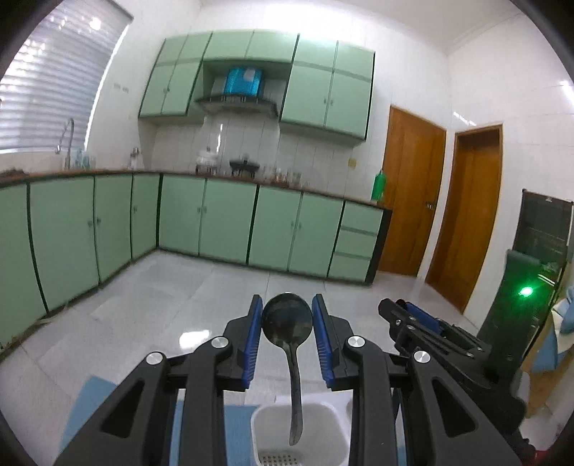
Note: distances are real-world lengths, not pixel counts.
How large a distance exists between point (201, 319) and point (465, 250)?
2.62 metres

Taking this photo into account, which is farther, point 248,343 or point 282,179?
point 282,179

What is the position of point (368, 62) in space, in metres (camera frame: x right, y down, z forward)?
(0.792, -1.748, 1.473)

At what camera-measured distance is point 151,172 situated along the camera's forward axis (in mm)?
1550

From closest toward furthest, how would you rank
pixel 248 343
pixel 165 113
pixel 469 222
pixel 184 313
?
pixel 248 343
pixel 184 313
pixel 165 113
pixel 469 222

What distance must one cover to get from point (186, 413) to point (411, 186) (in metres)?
2.73

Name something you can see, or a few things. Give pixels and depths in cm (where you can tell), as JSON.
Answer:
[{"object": "dark metal spoon", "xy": [287, 322], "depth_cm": 11.3}, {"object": "blue mat", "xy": [93, 398]}, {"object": "white holder", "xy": [272, 426]}]

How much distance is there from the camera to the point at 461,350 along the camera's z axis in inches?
3.79

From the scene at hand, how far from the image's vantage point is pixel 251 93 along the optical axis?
1756 mm

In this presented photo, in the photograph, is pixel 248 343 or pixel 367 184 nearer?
pixel 248 343

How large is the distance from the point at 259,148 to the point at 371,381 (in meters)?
2.35

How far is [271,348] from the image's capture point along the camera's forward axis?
3.385 ft

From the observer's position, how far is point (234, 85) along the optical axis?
171.6cm

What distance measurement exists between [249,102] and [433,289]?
9.144 ft

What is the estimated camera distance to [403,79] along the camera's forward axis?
1.86 metres

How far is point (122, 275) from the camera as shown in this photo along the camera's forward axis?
1311mm

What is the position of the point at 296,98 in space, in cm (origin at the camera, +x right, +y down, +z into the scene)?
(8.5, -126.3, 162.0)

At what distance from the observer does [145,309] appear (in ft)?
3.45
